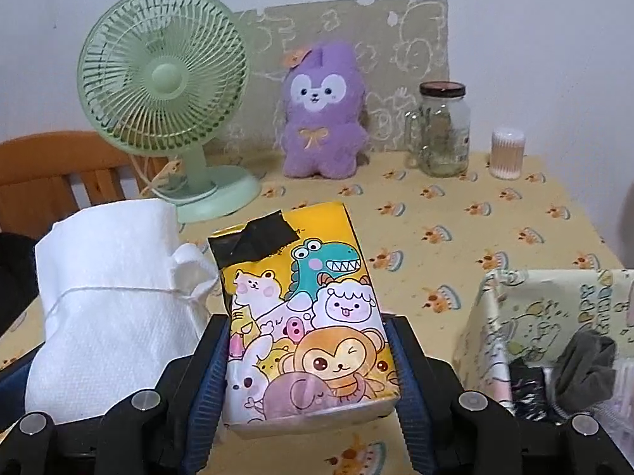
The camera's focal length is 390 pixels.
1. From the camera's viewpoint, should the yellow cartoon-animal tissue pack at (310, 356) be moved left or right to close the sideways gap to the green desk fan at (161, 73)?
left
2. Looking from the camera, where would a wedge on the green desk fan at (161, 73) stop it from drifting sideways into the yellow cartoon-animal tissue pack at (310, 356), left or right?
right
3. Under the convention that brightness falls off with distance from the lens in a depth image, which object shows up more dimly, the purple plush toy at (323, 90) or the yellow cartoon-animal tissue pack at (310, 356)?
the purple plush toy
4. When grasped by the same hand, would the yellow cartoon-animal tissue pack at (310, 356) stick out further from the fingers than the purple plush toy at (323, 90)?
no
